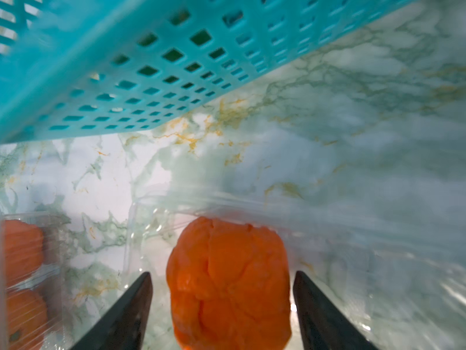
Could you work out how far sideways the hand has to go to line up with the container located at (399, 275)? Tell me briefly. Best guess: 9.2cm right.
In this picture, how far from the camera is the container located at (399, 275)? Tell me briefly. 9.9cm or so.
